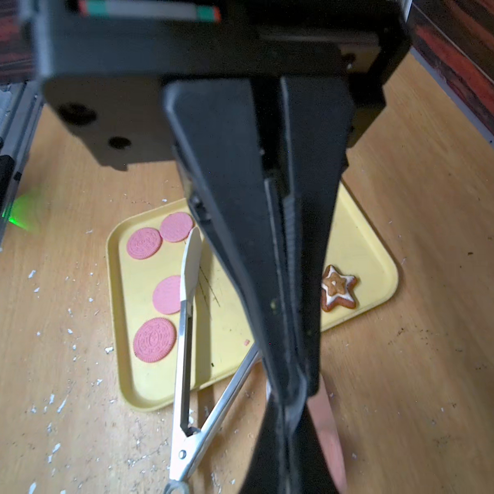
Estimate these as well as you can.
Relative to my fingertips, how far to the side is the yellow tray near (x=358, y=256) (cm)? Answer: 9.1 cm to the right
what's the forward distance to the yellow tray from the fingertips along the tool axis
(Unit: cm) Answer: 22.8 cm
